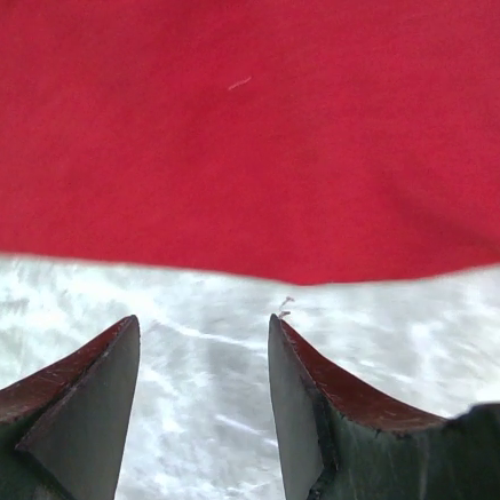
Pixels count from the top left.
Left or right of the claw is the red cloth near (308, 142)?
Right.

By how much should the gripper move forward to bring its tips level with the red cloth? (in centimeters) Round it.
Roughly 8 cm.

